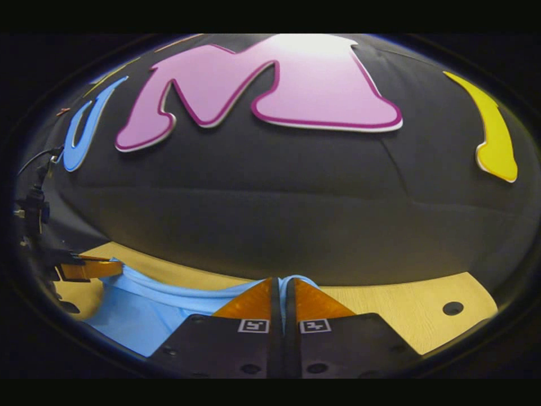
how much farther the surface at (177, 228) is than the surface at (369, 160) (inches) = 3.5
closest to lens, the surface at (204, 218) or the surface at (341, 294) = surface at (204, 218)
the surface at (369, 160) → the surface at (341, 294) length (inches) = 11.0
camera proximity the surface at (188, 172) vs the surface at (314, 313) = surface at (314, 313)
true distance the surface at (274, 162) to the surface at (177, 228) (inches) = 7.8
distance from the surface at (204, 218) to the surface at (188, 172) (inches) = 3.0
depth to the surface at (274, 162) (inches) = 7.2
